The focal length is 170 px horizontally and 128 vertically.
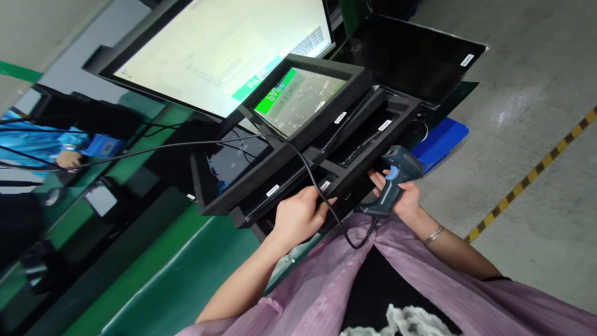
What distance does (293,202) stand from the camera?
24.9 cm

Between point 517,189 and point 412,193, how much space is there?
1319 mm

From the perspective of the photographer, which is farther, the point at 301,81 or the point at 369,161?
the point at 301,81

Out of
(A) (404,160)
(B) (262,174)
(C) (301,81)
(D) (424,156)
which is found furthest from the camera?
(D) (424,156)

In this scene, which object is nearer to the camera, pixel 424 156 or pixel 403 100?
pixel 403 100

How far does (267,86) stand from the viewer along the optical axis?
475 millimetres

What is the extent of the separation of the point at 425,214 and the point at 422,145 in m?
0.54

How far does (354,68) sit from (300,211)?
0.982ft

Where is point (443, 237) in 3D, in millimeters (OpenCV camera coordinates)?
(252, 166, 230)

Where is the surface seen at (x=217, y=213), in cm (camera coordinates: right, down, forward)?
(-14.2, 11.3, 37.0)

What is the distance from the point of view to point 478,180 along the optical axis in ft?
2.73

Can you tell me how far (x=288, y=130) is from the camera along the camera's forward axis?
336mm

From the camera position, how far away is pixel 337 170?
282 mm

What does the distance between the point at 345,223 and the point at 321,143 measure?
0.38m

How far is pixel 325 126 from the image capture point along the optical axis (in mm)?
295

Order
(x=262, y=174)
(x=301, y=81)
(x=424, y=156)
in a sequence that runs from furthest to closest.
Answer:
(x=424, y=156)
(x=301, y=81)
(x=262, y=174)

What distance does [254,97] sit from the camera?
491mm

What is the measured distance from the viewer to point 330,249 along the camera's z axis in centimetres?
34.4

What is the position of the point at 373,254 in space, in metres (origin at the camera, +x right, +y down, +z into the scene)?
(0.121, 0.190, 0.246)

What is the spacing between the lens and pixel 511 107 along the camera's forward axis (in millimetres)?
764

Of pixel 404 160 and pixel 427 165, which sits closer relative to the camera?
pixel 404 160

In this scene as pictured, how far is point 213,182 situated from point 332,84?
356mm

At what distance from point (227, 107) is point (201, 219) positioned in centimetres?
59.8
